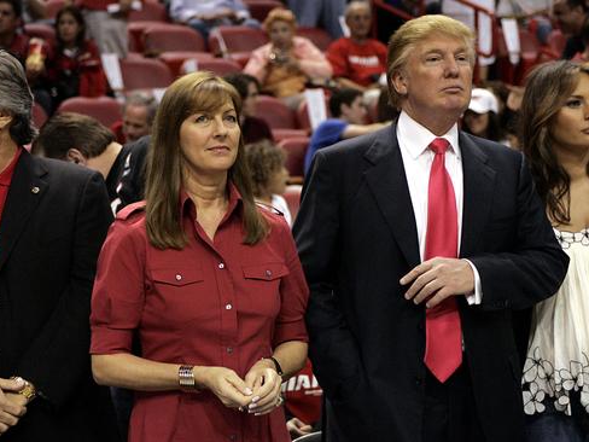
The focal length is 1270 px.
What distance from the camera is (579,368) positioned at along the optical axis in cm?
330

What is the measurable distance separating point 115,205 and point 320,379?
4.75 feet

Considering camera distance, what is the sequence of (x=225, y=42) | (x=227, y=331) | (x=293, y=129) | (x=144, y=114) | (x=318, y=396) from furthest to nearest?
(x=225, y=42)
(x=293, y=129)
(x=144, y=114)
(x=318, y=396)
(x=227, y=331)

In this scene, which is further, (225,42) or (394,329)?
(225,42)

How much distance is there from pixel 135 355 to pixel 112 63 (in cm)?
579

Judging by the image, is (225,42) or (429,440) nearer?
(429,440)

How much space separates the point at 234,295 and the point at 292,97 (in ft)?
21.6

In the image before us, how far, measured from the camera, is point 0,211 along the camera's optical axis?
3.06 meters

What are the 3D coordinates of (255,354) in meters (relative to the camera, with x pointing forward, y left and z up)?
(2.92, 0.09, -0.31)

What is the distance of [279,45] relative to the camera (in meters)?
9.67

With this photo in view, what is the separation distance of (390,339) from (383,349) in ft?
0.10

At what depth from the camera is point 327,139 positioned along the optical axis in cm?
655

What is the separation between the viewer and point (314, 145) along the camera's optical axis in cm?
661

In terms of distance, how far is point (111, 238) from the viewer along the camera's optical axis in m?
2.88

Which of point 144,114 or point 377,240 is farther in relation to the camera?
point 144,114

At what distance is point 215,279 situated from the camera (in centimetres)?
288

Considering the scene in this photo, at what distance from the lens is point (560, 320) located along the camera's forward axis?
3.34m

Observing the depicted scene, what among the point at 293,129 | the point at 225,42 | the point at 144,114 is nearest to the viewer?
the point at 144,114

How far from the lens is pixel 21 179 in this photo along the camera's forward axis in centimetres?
308

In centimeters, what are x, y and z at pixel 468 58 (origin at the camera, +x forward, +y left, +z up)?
(317, -43, 40)

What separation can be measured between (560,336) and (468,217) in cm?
47

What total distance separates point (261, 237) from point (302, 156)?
4.85 metres

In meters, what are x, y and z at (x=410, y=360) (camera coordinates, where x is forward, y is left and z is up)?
(3.03, -0.28, -0.33)
